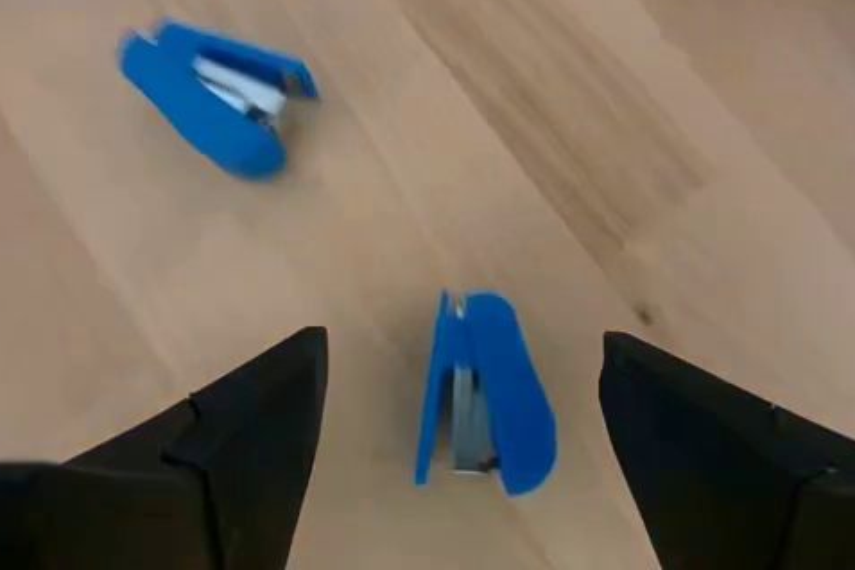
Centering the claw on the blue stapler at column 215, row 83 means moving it 5.1cm left and 4.7cm up.
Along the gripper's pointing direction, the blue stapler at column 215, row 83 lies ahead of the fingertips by 3.3cm.
